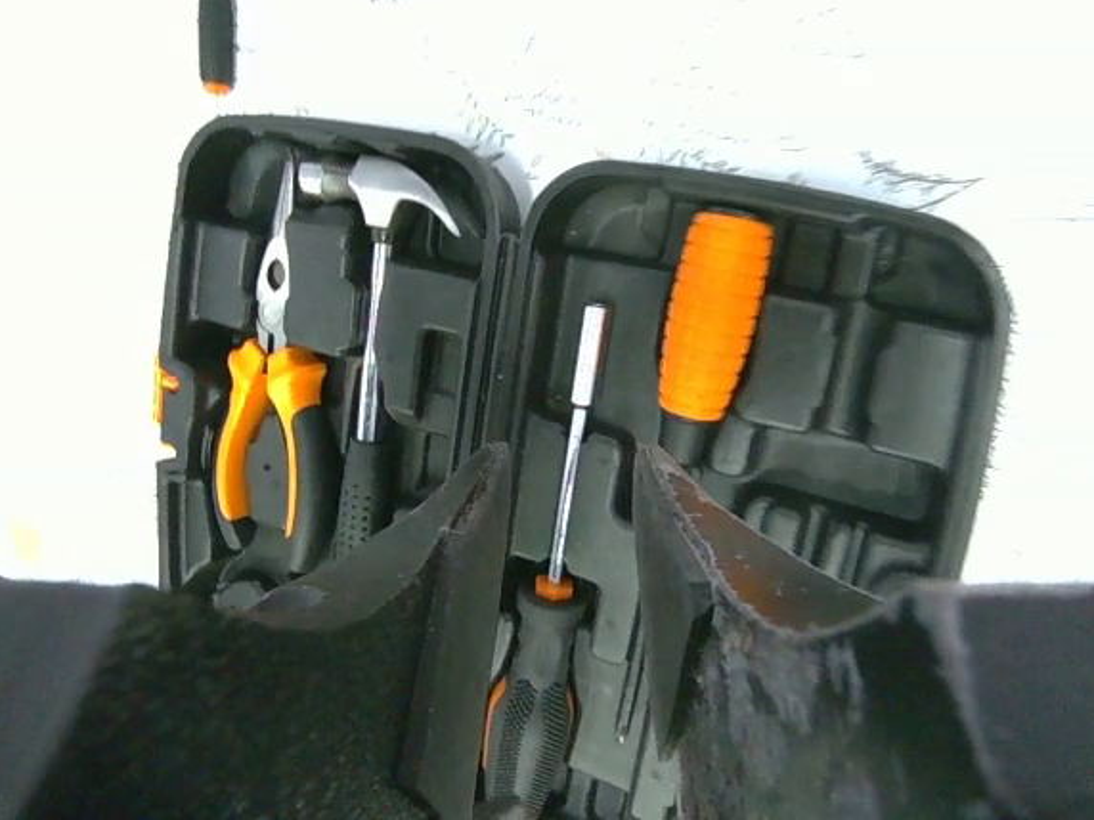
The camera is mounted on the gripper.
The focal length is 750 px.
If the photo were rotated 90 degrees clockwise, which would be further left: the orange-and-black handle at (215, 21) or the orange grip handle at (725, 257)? the orange grip handle
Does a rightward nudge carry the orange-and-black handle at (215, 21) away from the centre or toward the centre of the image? toward the centre
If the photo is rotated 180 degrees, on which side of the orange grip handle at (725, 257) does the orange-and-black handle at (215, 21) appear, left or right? right
